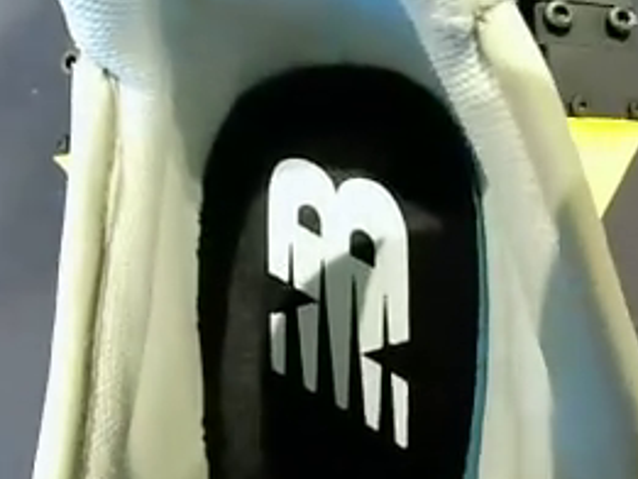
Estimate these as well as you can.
> Tell me how far it is between the spot at (627, 6) and the spot at (631, 20). (in cm)
0.3 cm
> Tell me how far it is between the spot at (20, 18) and the spot at (33, 326). (in cm)
14.3 cm
> Tell me how far it is between the spot at (35, 279) and the spot at (617, 10). (in cm)
18.4 cm
> Tell me which of the spot at (33, 326) and the spot at (631, 20) is more distant from the lens.
the spot at (33, 326)
> How far is the spot at (617, 10) from where the picture was taken? (in cm)
7.4 cm
